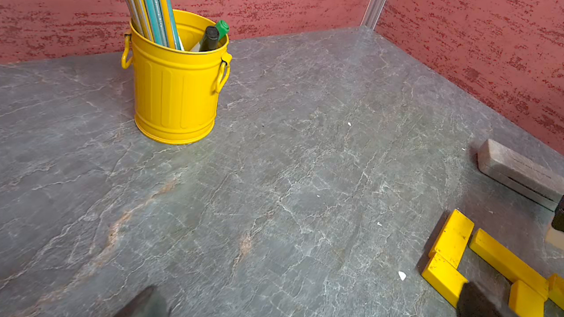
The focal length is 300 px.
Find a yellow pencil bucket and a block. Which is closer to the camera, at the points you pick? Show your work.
Yellow pencil bucket: pixel (180, 79), depth ≈ 30.7 cm
Block: pixel (486, 246), depth ≈ 38.0 cm
Comparison: 30.7 < 38.0
Closer to the camera: yellow pencil bucket
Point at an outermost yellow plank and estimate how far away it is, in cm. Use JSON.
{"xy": [450, 244], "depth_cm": 36.3}
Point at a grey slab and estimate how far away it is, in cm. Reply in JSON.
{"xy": [47, 213], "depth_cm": 25.7}
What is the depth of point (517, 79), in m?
0.75
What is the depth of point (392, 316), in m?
0.29
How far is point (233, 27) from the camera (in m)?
0.60
